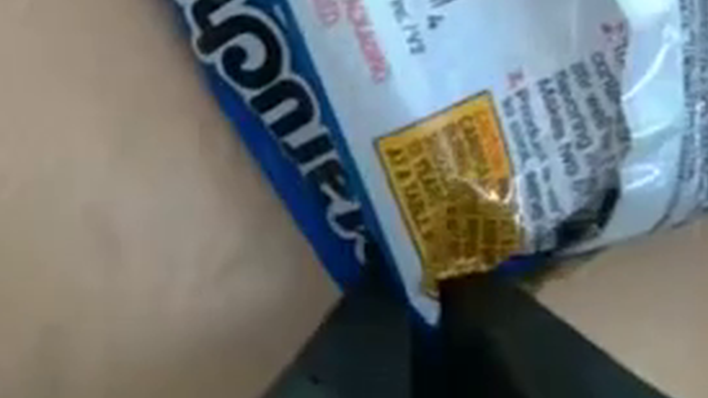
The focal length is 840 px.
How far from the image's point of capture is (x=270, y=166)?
92 mm

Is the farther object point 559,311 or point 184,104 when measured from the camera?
point 559,311

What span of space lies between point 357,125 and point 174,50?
0.02 metres

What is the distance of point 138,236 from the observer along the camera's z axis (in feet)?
0.29

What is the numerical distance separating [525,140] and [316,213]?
2.4 centimetres

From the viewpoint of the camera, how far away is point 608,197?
3.68 inches

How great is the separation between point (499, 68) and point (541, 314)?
0.03 m

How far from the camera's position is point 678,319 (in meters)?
0.12

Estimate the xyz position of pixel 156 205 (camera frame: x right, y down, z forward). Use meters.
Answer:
(-0.021, 0.001, 0.090)

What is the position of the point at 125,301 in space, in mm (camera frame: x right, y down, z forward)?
(-24, 11, 88)

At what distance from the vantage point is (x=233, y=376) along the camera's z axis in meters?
0.09

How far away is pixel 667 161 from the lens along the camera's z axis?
0.309 feet

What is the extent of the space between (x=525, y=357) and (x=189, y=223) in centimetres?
3.9

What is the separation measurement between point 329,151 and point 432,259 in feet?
0.05

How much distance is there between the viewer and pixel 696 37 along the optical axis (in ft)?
0.31

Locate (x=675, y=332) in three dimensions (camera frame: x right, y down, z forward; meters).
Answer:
(0.045, 0.019, 0.120)

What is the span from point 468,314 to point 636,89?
0.03m

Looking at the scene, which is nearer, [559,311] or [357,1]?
[357,1]

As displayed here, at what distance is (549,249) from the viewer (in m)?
0.10

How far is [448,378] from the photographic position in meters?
0.09
